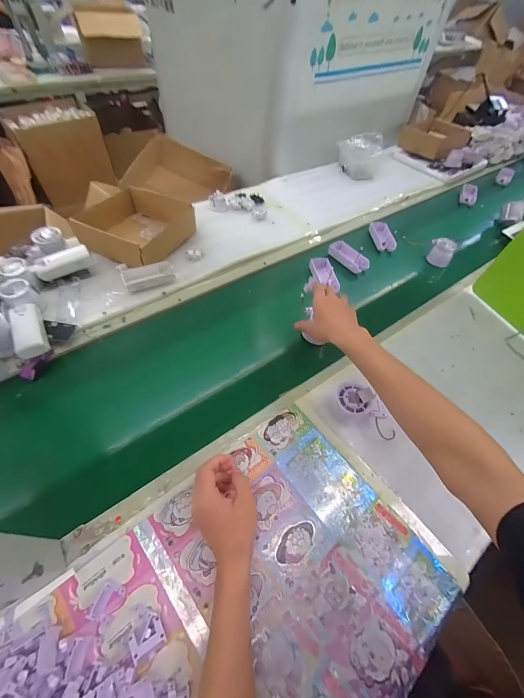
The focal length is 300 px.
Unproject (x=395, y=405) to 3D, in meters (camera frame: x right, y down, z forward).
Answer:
(0.174, 0.074, 0.387)

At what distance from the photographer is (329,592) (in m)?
0.374

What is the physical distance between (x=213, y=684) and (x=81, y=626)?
0.167m

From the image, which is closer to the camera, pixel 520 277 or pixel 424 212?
pixel 520 277

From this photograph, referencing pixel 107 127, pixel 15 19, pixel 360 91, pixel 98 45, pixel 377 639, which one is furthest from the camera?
pixel 107 127

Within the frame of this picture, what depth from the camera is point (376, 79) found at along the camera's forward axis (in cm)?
97.4

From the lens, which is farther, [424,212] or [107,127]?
[107,127]

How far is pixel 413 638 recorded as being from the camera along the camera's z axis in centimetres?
35.8

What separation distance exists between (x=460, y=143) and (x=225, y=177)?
2.890 feet

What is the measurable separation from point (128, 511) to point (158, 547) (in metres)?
0.069

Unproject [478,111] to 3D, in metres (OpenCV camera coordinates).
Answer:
(0.880, -0.965, 1.211)

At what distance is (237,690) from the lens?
0.952 ft

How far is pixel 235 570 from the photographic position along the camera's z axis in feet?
1.093

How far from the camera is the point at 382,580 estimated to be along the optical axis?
386 millimetres

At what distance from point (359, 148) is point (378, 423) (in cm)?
94.9

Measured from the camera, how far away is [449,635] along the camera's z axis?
59.9 cm

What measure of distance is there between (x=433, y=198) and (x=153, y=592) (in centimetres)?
129.4

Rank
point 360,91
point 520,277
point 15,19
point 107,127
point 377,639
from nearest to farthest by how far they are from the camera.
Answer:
1. point 377,639
2. point 520,277
3. point 360,91
4. point 15,19
5. point 107,127

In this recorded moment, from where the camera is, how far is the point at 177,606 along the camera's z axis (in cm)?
35.4

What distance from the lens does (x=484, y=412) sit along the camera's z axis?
54.1 centimetres

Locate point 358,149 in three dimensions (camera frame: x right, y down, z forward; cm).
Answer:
(32.3, -67.1, 100.1)

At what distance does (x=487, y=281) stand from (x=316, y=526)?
64.8 centimetres

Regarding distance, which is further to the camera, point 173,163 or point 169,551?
point 173,163
